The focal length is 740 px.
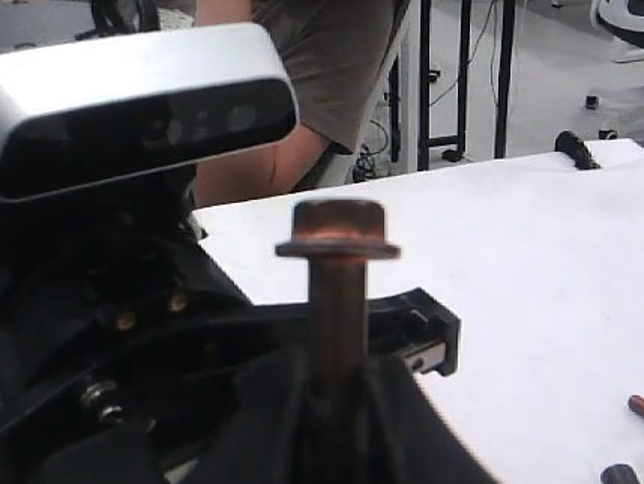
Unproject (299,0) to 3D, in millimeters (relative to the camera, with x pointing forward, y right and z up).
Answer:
(774, -24, 257)

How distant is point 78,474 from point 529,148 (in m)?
2.688

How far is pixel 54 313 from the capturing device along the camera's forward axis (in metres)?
0.172

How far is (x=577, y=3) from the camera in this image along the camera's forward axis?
4.528m

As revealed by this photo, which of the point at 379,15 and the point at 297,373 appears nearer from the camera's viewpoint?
the point at 297,373

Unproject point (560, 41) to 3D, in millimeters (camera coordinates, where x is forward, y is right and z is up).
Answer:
(3841, 1268, 1065)

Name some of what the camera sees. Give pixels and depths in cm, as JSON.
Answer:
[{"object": "bolt", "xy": [337, 275], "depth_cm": 10.4}]

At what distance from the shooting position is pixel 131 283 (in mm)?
175

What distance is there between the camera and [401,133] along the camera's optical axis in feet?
7.094

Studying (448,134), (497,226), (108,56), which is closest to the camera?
(108,56)

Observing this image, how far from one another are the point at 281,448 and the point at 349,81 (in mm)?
734

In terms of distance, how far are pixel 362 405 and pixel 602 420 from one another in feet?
1.250

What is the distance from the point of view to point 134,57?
15.8 cm

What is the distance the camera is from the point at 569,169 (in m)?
0.741

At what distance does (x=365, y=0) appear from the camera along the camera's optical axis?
0.778 m

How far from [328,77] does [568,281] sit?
0.353 meters

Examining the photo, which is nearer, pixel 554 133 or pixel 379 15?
pixel 379 15

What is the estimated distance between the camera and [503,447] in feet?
1.404
